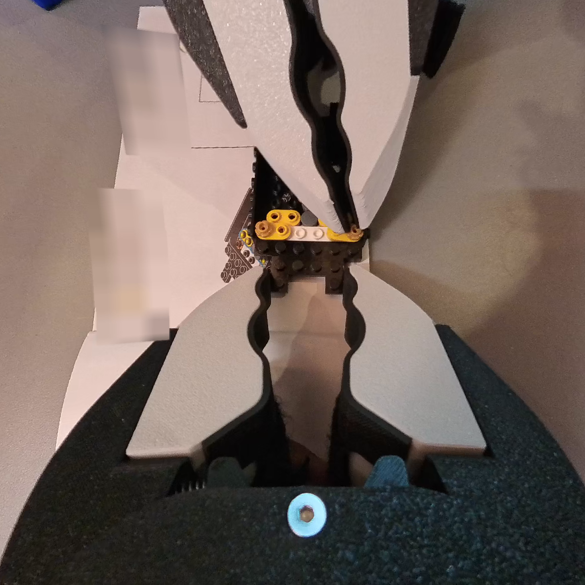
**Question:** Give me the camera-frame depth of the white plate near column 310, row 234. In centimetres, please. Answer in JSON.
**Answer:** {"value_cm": 14.8}

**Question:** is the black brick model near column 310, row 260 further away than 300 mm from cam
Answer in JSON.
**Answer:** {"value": false}

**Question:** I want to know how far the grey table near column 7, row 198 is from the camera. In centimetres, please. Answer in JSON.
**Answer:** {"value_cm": 17.6}

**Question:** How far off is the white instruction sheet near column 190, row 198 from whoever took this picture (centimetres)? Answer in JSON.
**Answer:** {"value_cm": 16.7}

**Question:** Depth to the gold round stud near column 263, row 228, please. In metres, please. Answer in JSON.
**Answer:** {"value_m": 0.148}

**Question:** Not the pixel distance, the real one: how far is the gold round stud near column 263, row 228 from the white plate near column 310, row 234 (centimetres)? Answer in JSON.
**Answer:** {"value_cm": 2.1}

